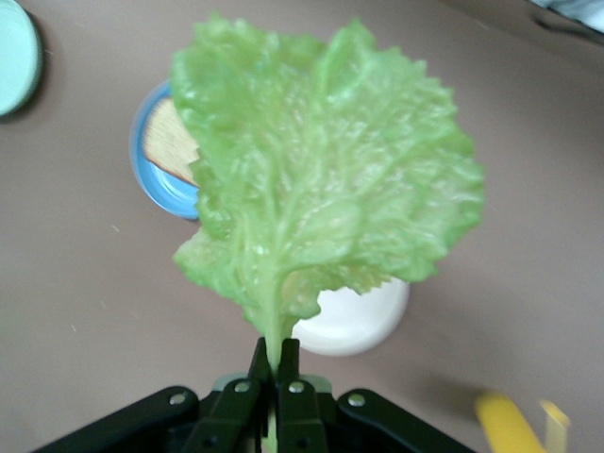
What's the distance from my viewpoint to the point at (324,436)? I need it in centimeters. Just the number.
9.0
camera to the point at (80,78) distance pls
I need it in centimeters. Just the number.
59.1
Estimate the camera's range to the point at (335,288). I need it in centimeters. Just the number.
14.3
